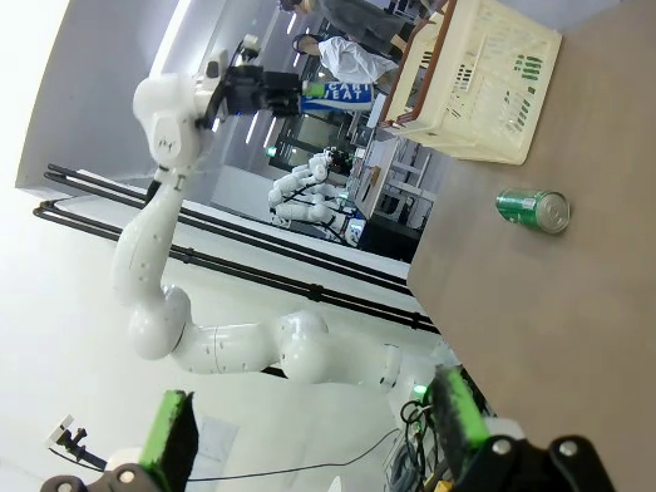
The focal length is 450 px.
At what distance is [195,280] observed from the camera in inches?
68.28

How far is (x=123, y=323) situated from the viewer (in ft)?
6.172

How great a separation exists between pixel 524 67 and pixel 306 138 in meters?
4.896

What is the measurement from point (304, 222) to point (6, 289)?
7.136ft

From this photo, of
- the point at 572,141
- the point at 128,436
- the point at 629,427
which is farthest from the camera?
the point at 128,436

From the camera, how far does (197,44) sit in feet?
11.065

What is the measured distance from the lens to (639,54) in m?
0.429

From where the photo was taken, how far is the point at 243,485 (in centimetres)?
214.7

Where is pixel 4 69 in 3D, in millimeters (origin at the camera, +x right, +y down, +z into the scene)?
(-1507, -845, 1618)

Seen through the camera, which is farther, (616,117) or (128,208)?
(128,208)

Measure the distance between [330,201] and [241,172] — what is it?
169.0cm

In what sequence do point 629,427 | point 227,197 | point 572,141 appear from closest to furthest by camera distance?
point 629,427 → point 572,141 → point 227,197

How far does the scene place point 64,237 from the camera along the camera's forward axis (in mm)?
1786

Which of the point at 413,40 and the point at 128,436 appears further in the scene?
the point at 128,436

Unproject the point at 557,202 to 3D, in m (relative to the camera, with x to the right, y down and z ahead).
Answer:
(0.288, -0.056, 0.517)

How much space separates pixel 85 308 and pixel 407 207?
371.6 cm

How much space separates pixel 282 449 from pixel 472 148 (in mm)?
1845

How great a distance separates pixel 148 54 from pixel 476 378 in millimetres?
2857

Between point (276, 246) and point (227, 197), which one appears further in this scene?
point (227, 197)

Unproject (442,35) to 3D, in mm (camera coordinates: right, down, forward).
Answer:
(178, -328, 638)

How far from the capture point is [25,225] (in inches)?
69.35

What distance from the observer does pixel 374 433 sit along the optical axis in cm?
212.2

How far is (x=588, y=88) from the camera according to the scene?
1.763 ft
